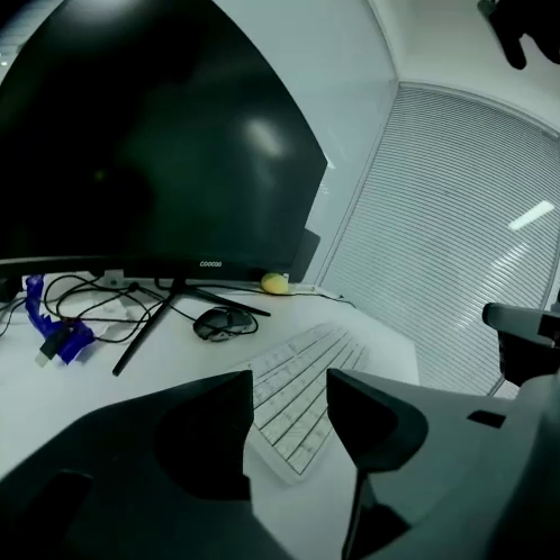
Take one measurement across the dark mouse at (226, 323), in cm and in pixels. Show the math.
True size ≈ 5.5 cm
Endpoints: (226, 308), (226, 340)
Apparent size = 340 − 308 = 32 px
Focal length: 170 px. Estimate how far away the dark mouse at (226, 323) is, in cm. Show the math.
Distance from the camera = focal length × true size ÷ apparent size = 170 × 5.5 ÷ 32 = 29.2 cm
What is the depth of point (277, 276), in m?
0.561
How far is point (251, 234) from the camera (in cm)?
32.9
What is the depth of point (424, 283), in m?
0.692
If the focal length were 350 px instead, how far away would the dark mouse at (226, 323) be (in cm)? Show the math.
Distance from the camera = focal length × true size ÷ apparent size = 350 × 5.5 ÷ 32 = 60.2 cm
